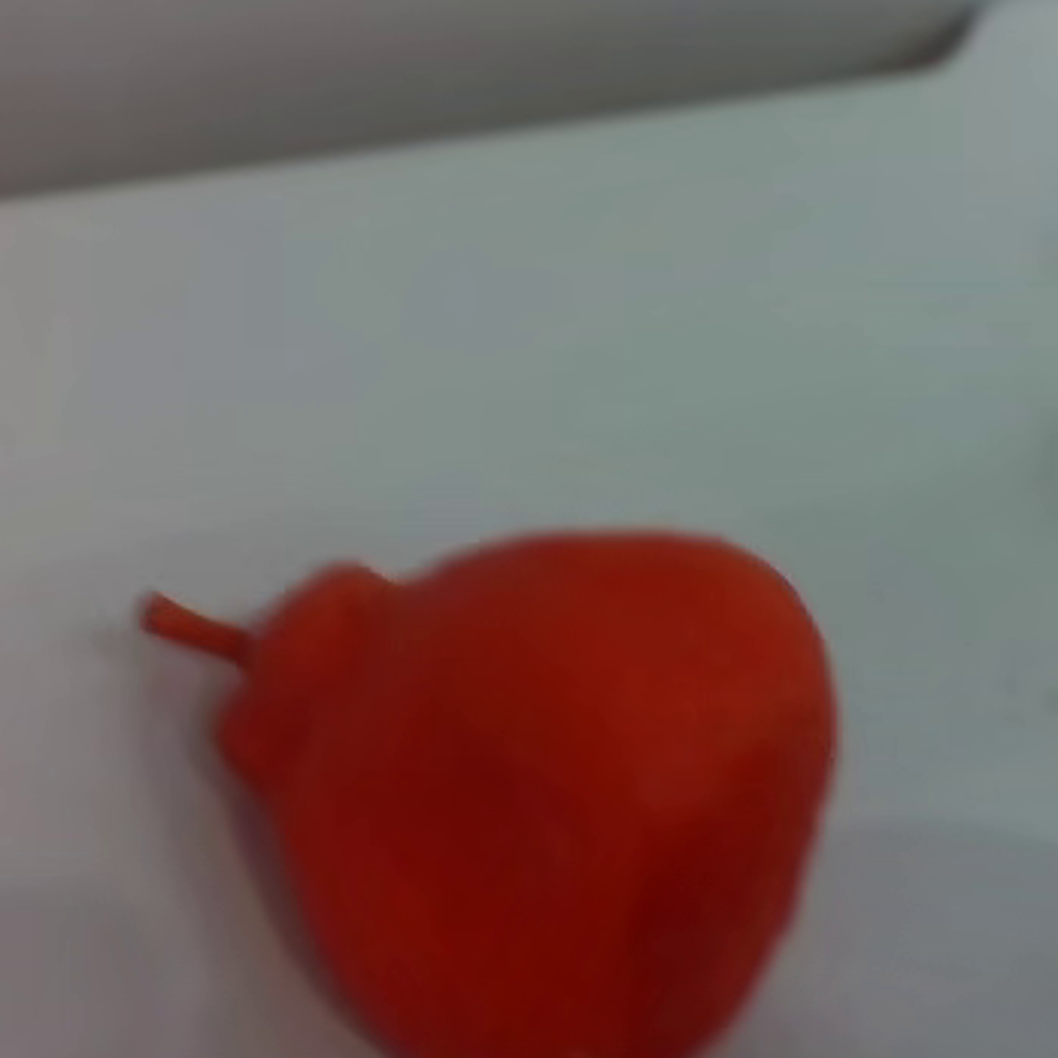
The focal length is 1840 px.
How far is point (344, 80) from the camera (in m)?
0.389
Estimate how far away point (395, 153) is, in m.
0.379
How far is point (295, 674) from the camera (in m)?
0.262
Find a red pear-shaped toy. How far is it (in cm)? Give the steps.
Location: (538, 807)
Opposite edges: (282, 865), (827, 780)
Apparent size = √((827 - 282)² + (865 - 780)²) = 552 px
True size ≈ 7.6 cm
Depth = focal length · true size / apparent size = 1840 · 7.6 / 552 = 25.3 cm
